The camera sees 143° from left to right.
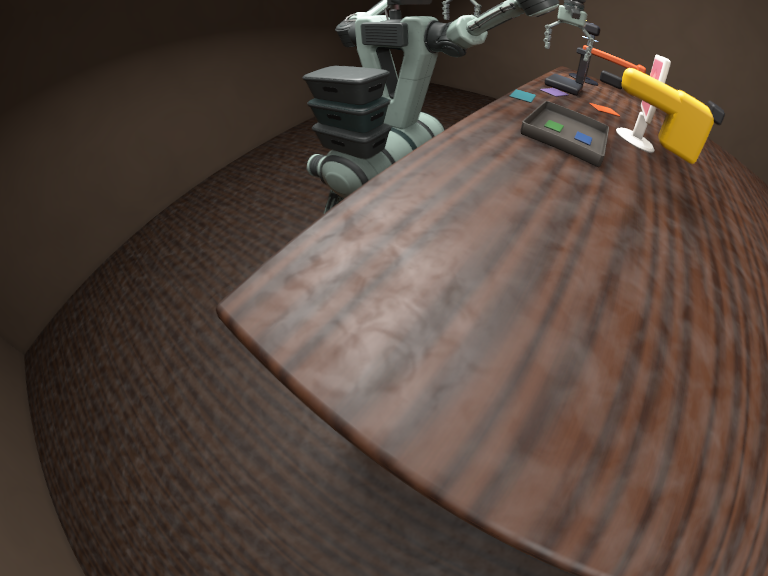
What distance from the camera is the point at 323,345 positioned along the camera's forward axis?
0.913ft

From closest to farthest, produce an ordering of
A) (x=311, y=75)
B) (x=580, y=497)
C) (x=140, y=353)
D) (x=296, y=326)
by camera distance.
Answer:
(x=580, y=497), (x=296, y=326), (x=311, y=75), (x=140, y=353)

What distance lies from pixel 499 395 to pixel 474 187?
11.72 inches

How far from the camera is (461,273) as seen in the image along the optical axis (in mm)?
322

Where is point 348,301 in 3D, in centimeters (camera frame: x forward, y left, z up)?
(30.7, 3.6, -1.4)

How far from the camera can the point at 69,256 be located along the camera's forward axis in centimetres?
127.9

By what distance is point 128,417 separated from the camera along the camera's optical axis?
3.050 ft

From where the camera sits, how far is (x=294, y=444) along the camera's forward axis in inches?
35.95

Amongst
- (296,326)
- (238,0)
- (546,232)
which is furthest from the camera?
(238,0)

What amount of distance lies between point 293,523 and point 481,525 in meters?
0.88

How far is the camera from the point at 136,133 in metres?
1.35

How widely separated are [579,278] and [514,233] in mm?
99

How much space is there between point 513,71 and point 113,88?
3.42 meters

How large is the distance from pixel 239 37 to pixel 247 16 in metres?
0.18

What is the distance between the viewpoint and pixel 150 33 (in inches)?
40.13

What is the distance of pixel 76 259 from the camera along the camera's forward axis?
1336 millimetres

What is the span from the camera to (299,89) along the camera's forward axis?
2.22 meters

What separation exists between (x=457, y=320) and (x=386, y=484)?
0.80m

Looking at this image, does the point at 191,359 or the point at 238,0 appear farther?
the point at 238,0

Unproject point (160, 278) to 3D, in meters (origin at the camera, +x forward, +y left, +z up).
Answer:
(1.400, 1.245, 0.053)

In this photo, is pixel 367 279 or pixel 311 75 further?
pixel 311 75

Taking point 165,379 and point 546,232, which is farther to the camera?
point 165,379

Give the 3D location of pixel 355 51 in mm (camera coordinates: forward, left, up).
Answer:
(2407, 282, 2340)
